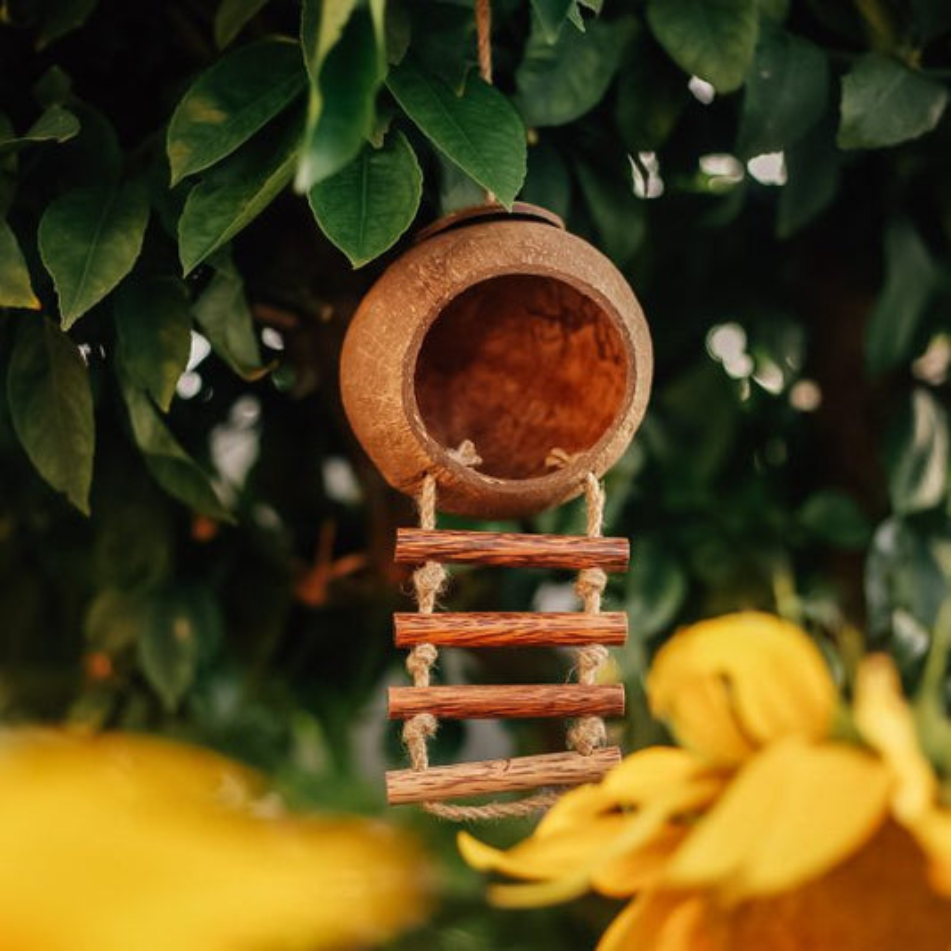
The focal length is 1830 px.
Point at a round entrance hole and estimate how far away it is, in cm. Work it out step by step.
Location: (521, 373)
Edge pixels: (414, 393), (625, 354)
Size in pixels = √((625 - 414)² + (393 - 354)²) = 215 px
Real size ≈ 9.4 cm
Distance from the camera = focal length · real size / size in pixels = 1830 · 9.4 / 215 = 80.0 cm
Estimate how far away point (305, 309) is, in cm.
90.3
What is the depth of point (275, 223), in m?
0.878
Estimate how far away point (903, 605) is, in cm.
97.3
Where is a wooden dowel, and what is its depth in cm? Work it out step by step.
Location: (498, 777)
Edge pixels: (388, 789), (620, 760)
Size in pixels = √((620 - 388)² + (789 - 760)²) = 234 px
Real size ≈ 8.8 cm
Distance from the camera = focal length · real size / size in pixels = 1830 · 8.8 / 234 = 68.8 cm
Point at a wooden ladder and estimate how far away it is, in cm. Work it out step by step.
Location: (507, 636)
Edge pixels: (486, 793), (525, 536)
Size in pixels = √((525 - 486)² + (793 - 536)²) = 260 px
Real size ≈ 9.9 cm
Distance from the camera = focal length · real size / size in pixels = 1830 · 9.9 / 260 = 69.7 cm
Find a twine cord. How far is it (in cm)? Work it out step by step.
Location: (589, 605)
Edge pixels: (586, 755), (593, 473)
Size in pixels = √((593 - 586)² + (755 - 473)²) = 282 px
Real size ≈ 11.1 cm
Distance from the camera = focal length · real size / size in pixels = 1830 · 11.1 / 282 = 72.0 cm
